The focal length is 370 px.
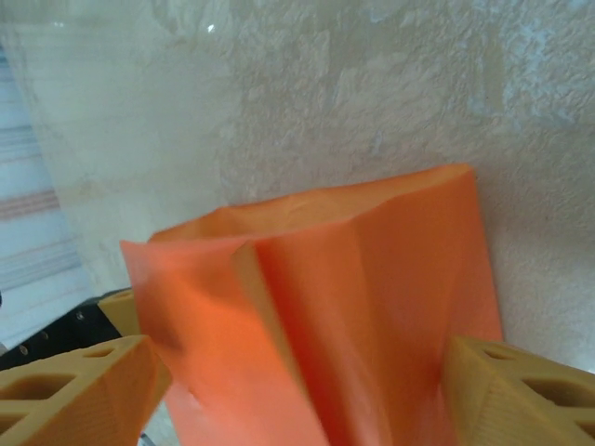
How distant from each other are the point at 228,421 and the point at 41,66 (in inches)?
18.32

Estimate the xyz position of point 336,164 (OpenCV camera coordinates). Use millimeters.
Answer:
(17, -23, 152)

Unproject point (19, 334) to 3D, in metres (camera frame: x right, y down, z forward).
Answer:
(-0.435, 0.179, 0.574)

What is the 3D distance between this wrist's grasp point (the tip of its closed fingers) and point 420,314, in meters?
0.034

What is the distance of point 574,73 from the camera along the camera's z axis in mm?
90

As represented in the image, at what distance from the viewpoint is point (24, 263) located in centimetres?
57.3

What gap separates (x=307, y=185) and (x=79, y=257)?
560 millimetres

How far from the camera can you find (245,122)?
0.185 m

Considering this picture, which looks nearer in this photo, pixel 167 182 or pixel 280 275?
pixel 280 275

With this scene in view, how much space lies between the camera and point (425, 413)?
9.5 centimetres

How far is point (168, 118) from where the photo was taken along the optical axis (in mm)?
241

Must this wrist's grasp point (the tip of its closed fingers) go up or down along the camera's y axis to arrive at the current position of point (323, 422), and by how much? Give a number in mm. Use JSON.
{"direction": "down", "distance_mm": 19}

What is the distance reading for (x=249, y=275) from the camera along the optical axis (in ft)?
0.320

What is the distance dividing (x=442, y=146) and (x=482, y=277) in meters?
0.043

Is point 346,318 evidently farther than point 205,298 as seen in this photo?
No

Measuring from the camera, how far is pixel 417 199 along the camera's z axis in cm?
9.8

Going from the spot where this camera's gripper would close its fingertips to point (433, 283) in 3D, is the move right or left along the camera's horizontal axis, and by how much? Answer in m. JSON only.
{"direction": "right", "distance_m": 0.037}

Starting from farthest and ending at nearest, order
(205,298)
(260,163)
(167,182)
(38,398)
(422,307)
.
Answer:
1. (167,182)
2. (260,163)
3. (205,298)
4. (422,307)
5. (38,398)

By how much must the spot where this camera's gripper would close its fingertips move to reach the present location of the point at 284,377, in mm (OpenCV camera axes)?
(-4, 11, 10)

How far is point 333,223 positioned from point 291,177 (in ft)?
0.301

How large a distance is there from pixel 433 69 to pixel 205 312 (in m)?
0.106

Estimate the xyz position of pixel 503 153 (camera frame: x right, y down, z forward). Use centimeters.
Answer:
(6.1, -2.0, 10.6)

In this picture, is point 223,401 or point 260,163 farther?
point 260,163

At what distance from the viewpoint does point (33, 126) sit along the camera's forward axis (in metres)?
0.549

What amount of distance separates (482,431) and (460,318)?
35 millimetres

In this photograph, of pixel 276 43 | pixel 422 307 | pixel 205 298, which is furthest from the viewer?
pixel 276 43

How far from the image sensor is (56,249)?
0.599m
